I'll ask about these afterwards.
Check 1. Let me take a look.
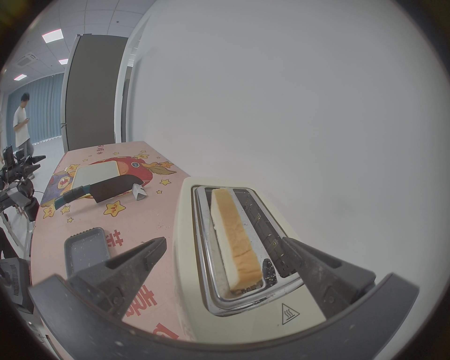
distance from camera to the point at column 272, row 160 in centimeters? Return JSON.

{"estimate_cm": 27.2}

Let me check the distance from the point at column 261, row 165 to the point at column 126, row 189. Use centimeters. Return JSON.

{"estimate_cm": 39.3}

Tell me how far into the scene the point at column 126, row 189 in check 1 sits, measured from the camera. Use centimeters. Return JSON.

{"estimate_cm": 30.6}

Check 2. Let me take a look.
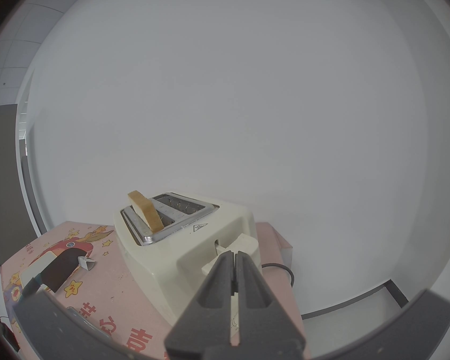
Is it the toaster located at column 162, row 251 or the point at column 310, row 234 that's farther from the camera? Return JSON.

{"estimate": "point at column 310, row 234"}

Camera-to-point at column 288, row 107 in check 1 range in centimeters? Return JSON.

{"estimate_cm": 22.3}

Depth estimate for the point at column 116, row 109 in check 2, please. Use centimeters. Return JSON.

{"estimate_cm": 35.5}

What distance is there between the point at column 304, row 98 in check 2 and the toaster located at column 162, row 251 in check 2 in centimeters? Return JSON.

{"estimate_cm": 40.2}

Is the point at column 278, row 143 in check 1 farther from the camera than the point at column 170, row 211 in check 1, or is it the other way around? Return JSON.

{"estimate": "point at column 170, row 211 in check 1"}

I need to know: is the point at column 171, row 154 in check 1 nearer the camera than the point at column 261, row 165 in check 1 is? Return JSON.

{"estimate": false}

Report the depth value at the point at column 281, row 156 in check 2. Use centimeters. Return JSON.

{"estimate_cm": 32.3}

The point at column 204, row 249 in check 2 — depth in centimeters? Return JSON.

{"estimate_cm": 9.3}

